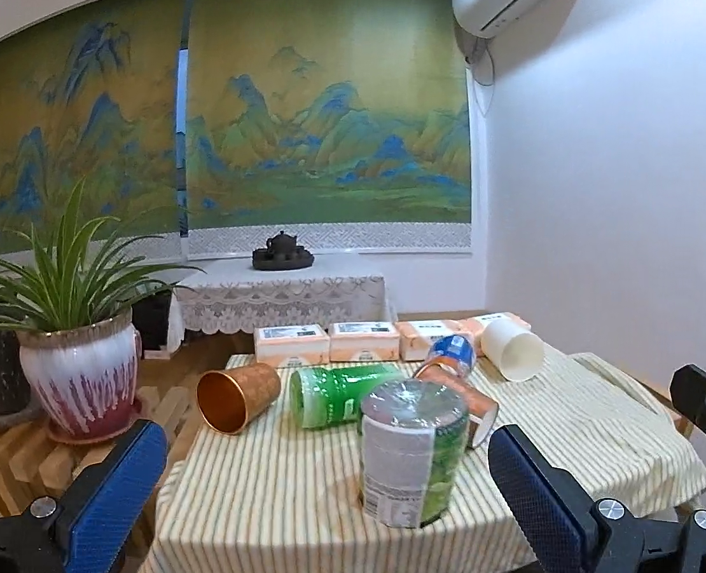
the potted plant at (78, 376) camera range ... 34.0 centimetres
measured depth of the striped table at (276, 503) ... 29.2 centimetres
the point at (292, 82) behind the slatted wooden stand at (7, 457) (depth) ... 147.0 centimetres
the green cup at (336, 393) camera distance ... 40.3 centimetres
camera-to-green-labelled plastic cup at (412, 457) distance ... 25.0 centimetres
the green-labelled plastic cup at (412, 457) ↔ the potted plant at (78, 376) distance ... 35.1 centimetres
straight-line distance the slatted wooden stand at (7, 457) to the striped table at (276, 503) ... 37.1 centimetres
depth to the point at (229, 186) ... 184.9 centimetres
